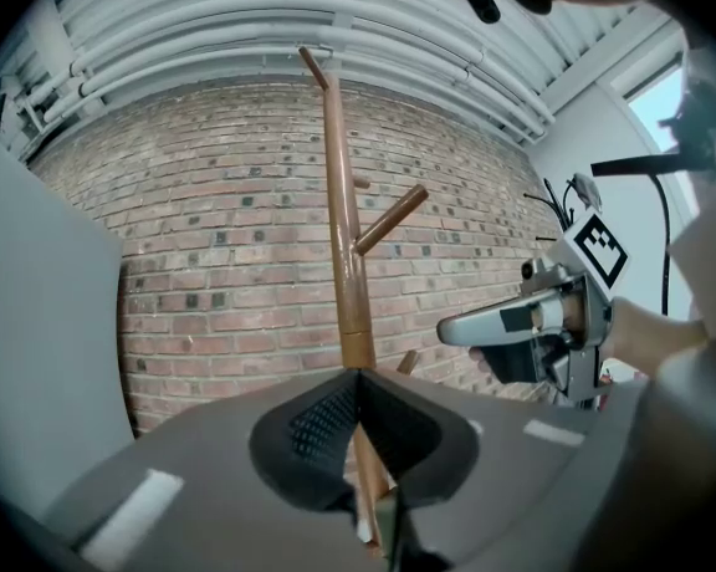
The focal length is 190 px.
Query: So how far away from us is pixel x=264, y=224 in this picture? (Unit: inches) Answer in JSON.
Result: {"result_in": 19.6}
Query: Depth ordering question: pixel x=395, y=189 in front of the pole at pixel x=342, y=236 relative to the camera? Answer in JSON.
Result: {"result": false}
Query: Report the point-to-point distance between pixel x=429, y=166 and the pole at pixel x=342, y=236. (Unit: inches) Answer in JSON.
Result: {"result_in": 31.7}
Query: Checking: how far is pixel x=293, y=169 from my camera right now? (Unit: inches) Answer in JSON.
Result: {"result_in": 21.7}
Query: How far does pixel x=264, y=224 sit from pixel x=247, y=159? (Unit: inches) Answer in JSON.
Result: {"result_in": 10.8}
